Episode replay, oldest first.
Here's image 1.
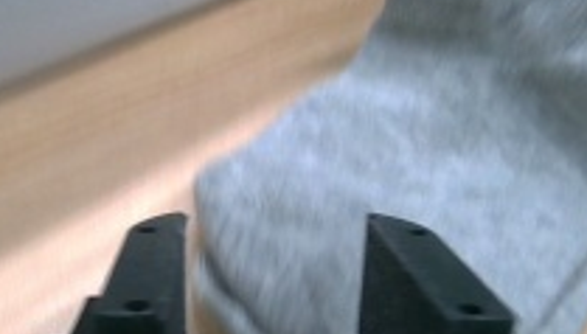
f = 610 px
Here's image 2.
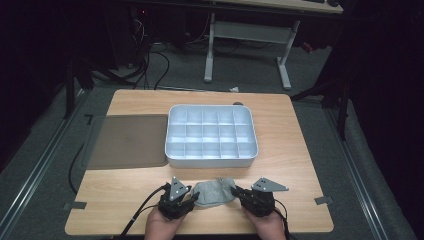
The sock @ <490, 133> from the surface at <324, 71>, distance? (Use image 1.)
5 centimeters

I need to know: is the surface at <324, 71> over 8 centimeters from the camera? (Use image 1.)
yes

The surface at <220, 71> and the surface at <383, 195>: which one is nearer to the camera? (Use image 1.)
the surface at <383, 195>

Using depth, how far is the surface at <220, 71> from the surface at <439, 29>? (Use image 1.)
6 centimeters

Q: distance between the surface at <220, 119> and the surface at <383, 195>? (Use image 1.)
5 centimeters

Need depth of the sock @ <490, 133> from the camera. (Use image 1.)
16 centimeters

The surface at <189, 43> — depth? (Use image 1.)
18 centimeters

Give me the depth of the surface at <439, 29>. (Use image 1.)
17 centimeters

